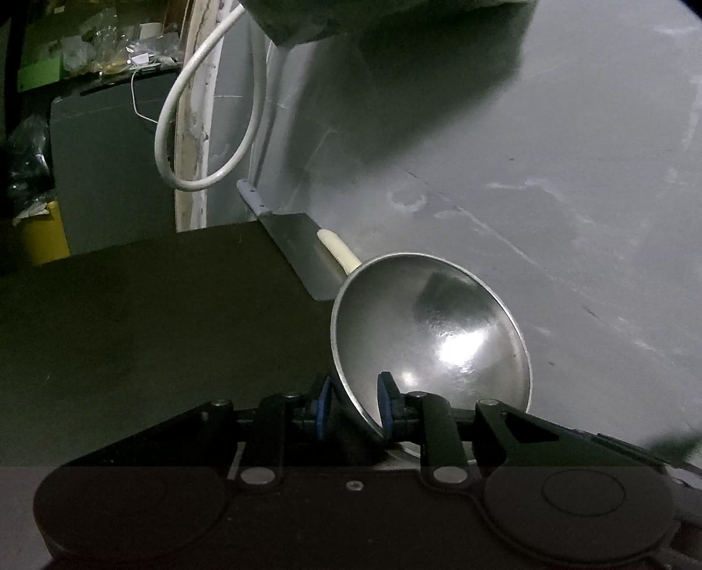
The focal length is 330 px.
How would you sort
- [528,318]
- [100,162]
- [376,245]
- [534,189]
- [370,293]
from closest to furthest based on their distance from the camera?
[370,293]
[534,189]
[528,318]
[376,245]
[100,162]

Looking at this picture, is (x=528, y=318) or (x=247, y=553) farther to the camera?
(x=528, y=318)

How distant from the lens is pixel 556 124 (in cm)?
18.0

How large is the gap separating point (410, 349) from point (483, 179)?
0.16 metres

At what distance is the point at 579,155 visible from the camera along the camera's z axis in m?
0.17

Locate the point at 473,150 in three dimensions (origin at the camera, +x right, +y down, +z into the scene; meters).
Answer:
(0.101, -0.129, 0.244)

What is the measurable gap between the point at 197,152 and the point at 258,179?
140 mm

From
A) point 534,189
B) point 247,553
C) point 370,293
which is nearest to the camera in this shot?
point 247,553

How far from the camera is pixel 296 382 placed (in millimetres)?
262

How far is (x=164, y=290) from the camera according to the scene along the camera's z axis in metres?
0.29

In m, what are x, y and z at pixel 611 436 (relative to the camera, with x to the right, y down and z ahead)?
(0.208, 0.107, 0.187)

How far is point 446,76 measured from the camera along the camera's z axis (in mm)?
238

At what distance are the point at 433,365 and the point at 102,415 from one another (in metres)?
0.24

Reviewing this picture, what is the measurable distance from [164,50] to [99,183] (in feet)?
1.56

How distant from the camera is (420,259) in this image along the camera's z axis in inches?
7.79

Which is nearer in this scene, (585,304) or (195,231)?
(585,304)

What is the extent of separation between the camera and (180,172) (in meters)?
0.56

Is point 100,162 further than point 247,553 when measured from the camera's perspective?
Yes

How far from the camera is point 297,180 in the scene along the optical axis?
0.47 meters

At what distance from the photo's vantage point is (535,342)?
0.24 meters

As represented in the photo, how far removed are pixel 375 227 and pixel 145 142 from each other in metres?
0.80

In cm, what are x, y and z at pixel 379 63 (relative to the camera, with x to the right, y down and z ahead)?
(2.9, -26.3, 29.1)

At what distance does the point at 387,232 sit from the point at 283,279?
0.408 ft
